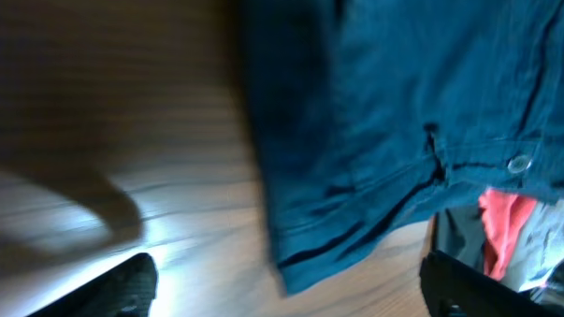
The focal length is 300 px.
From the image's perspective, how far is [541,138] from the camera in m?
0.242

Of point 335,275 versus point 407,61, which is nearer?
point 407,61

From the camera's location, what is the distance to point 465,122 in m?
0.190

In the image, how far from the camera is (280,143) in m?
0.123

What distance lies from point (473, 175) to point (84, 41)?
0.229 m

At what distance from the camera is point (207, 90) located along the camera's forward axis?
103 mm

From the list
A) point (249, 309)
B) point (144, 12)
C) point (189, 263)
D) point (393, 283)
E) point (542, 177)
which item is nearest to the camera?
point (144, 12)

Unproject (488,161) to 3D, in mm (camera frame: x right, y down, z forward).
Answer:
(150, 2, 215)

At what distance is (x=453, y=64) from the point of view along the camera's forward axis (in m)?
0.166

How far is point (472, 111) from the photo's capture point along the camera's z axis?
0.627ft

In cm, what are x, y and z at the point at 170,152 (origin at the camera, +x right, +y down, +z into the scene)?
(-3.7, -0.2, 10.2)

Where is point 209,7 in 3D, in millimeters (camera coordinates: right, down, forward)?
(-23, -47, 96)

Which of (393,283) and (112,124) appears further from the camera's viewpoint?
(393,283)

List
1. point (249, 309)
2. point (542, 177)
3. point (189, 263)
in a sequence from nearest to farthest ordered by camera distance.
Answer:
point (189, 263), point (249, 309), point (542, 177)

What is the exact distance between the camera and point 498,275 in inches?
11.79

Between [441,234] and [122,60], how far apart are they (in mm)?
228

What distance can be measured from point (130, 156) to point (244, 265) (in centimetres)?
6.7

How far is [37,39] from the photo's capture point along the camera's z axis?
0.076 metres

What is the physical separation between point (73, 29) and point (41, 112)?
23mm

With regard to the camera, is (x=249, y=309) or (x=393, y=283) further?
(x=393, y=283)

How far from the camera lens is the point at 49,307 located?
6.2cm

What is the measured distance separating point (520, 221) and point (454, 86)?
0.194 metres

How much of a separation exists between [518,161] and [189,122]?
0.837 ft
